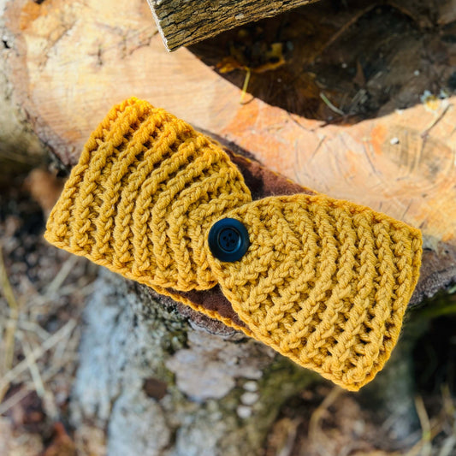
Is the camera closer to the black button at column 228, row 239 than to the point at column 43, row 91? Yes.
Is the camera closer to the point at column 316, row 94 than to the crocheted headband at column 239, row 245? No.
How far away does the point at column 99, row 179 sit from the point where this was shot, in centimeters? 41.9 centimeters.
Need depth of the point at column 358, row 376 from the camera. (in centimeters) 40.4 centimeters.
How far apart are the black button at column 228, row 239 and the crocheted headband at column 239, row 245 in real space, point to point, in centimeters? 0.7 centimeters.
